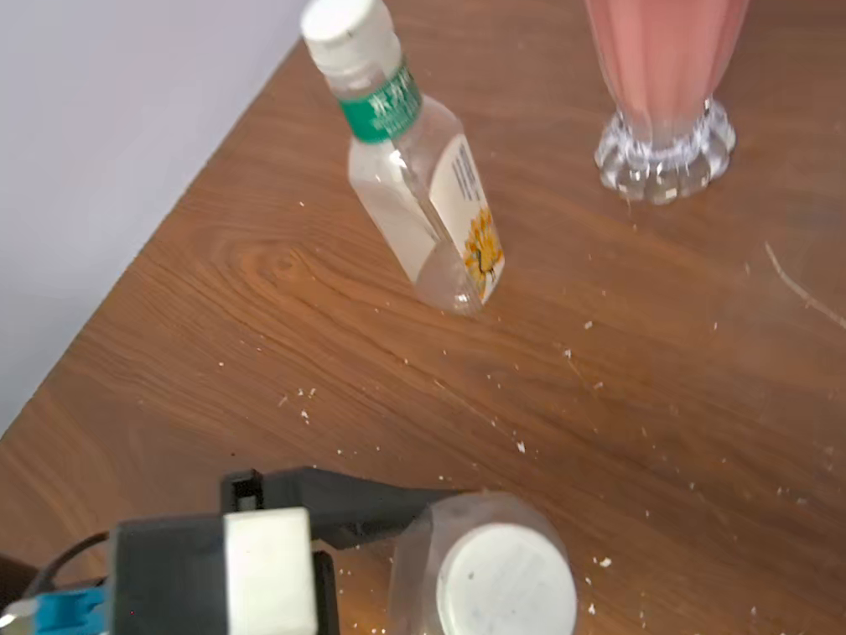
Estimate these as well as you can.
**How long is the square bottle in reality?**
Approximately 21.0 centimetres.

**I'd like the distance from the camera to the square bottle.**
It's 31.6 centimetres away.

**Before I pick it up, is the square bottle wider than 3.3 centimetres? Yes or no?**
yes

